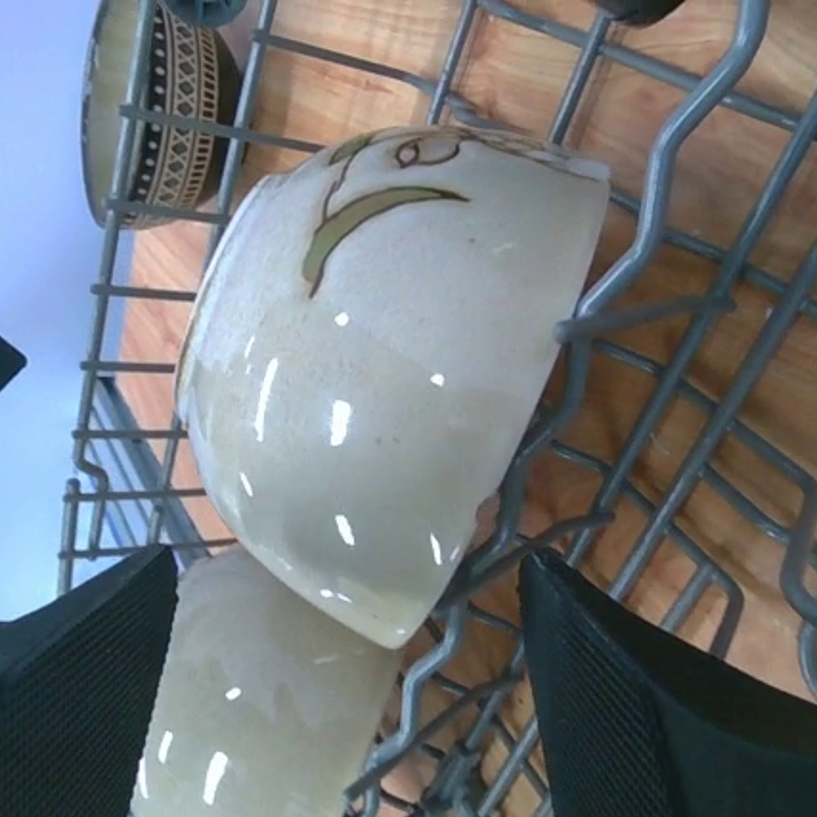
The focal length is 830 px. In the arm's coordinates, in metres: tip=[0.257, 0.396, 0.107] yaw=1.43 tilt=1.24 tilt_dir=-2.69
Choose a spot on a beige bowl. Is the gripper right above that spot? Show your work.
Beige bowl: at (192, 75)
Where the gripper would land: (350, 562)
Gap right in the image ≈ -0.200 m
Gap up in the image ≈ 0.187 m
Image right, in the arm's axes = (cos(yaw), sin(yaw)) = (cos(1.43), sin(1.43)) = (0.140, 0.990)
Image up, in the arm's axes = (-sin(yaw), cos(yaw)) = (-0.990, 0.140)
Move = gap right × image right + gap up × image up = -0.200 × (0.140, 0.990) + 0.187 × (-0.990, 0.140) = (-0.213, -0.172) m
Goal = tip + move = (0.257, 0.396) + (-0.213, -0.172) = (0.044, 0.224) m
Length of the move = √((-0.213)² + (-0.172)²) = 0.274 m
Lined up (within 0.02 m)? 0.274 ≥ 0.02, so no
